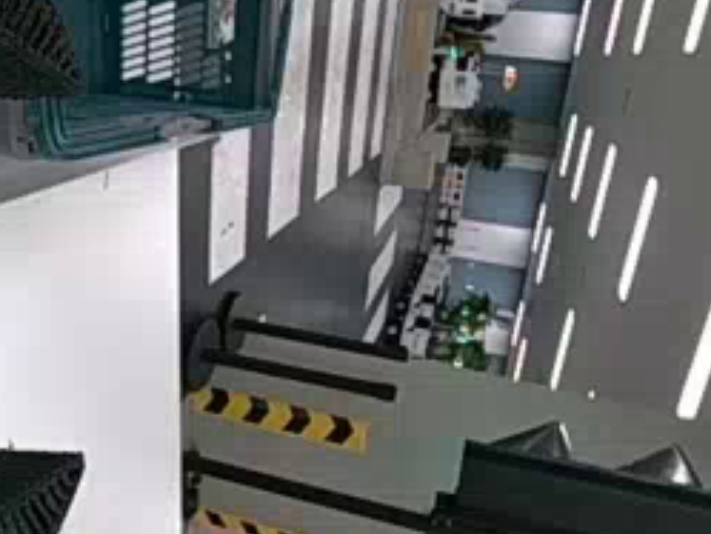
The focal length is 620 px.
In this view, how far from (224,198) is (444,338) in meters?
8.671

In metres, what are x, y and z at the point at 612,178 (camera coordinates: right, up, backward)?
(3.248, 1.125, -8.091)

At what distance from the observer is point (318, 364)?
129.67 inches

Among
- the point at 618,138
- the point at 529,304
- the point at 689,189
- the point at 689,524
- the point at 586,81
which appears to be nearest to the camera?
the point at 689,524

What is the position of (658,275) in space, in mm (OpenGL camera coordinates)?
(2607, -76, -5521)

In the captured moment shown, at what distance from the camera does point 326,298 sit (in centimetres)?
522.6

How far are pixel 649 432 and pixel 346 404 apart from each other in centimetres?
138.2

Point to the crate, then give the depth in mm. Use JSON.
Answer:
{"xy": [52, 129], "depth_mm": 243}

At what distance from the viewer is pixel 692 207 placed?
194.81 inches

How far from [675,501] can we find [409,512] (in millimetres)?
712

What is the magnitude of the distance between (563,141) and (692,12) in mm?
7357

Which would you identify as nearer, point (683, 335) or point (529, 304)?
point (683, 335)

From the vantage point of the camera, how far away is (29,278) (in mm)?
482

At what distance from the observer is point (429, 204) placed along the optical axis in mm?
14322

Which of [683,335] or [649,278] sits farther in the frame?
[649,278]

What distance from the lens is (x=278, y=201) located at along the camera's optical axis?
3.488m

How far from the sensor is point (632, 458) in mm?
2675

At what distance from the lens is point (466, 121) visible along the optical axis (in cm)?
1492.0
